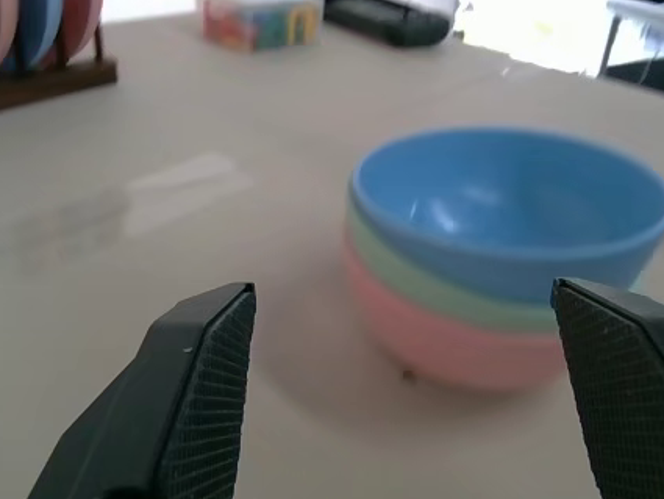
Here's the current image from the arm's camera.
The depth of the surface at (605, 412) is 8.4 centimetres.
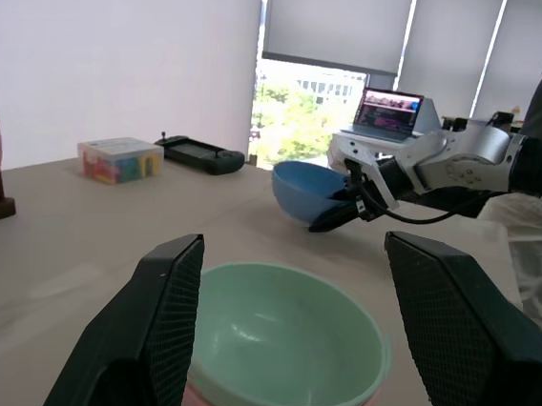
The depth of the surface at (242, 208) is 60.2 centimetres.
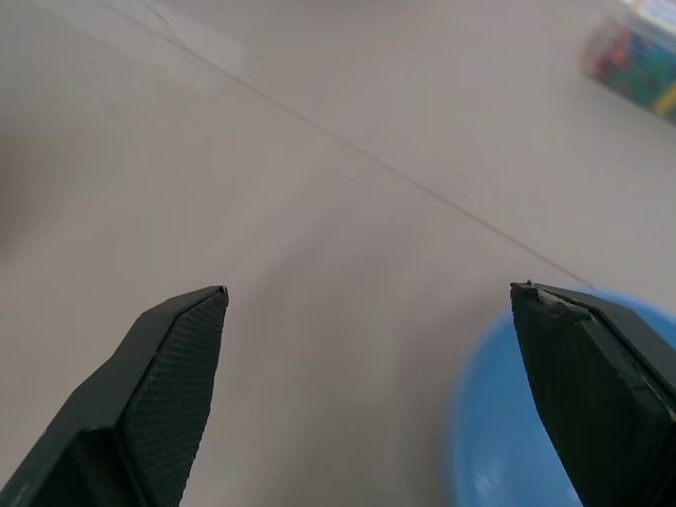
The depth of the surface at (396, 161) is 26.2 centimetres.
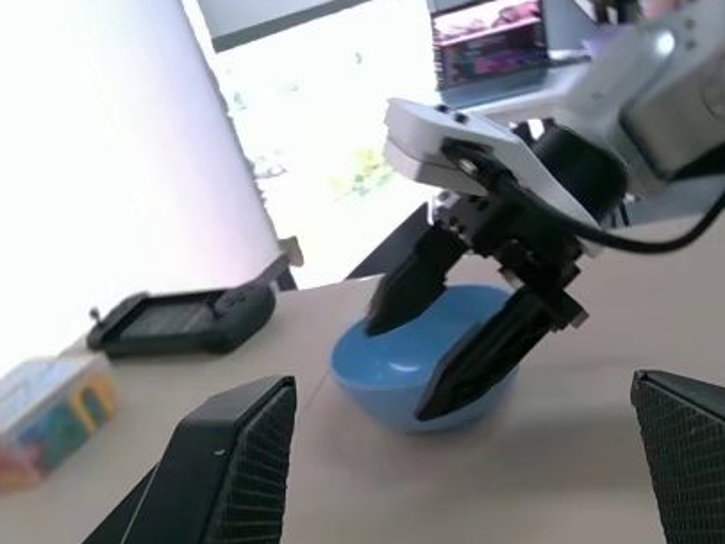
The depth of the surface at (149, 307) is 79.4 centimetres.
